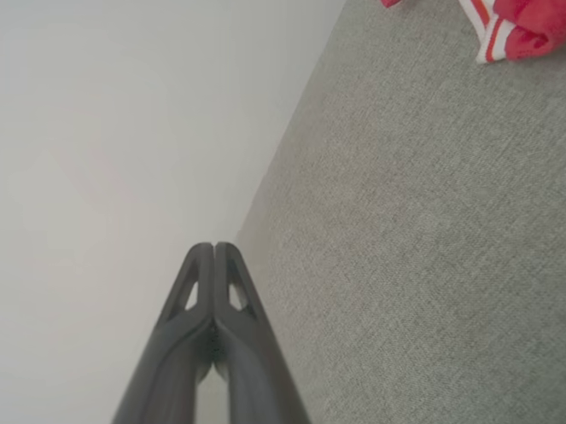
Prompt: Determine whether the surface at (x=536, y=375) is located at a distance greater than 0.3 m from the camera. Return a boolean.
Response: False

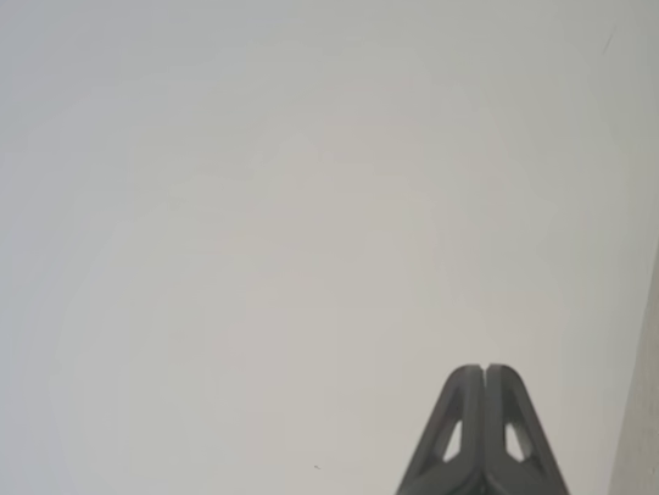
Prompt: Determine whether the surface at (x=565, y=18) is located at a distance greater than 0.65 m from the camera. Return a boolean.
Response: False

